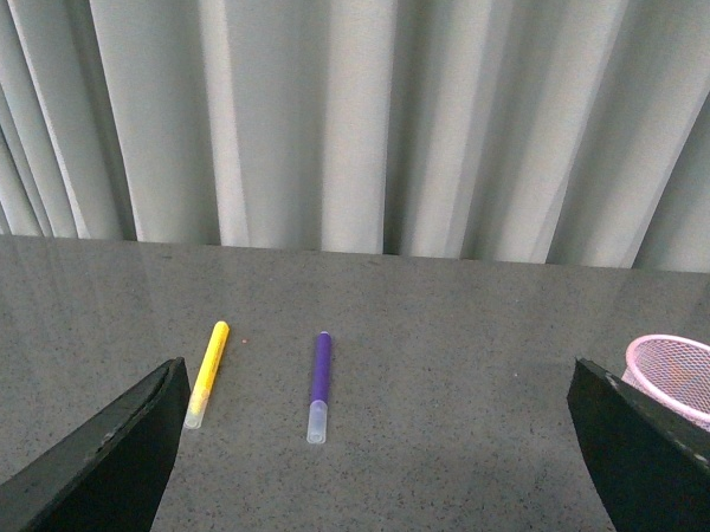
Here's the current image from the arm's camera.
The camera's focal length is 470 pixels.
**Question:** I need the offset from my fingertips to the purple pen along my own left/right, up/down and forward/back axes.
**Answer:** left: 0.019 meters / down: 0.232 meters / forward: 0.239 meters

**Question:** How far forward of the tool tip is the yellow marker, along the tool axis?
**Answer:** around 0.242 meters

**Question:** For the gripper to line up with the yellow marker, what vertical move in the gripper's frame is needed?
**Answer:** down: 0.225 meters

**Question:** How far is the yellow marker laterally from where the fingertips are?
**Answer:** left: 0.123 meters

